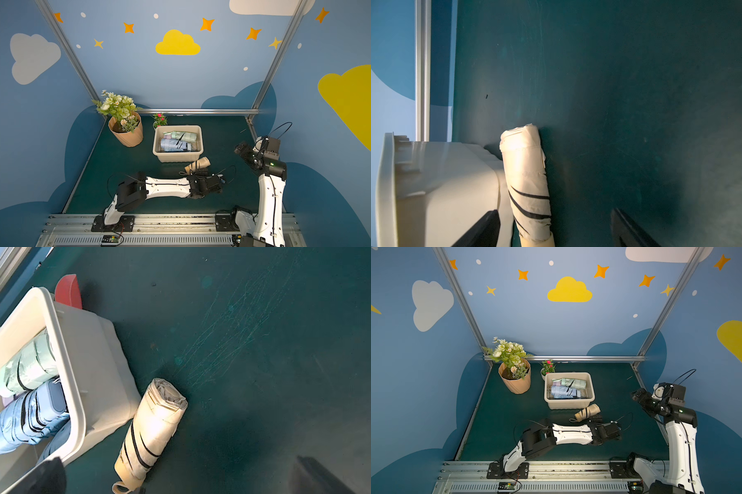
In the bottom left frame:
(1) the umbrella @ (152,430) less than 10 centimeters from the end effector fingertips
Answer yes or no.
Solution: No.
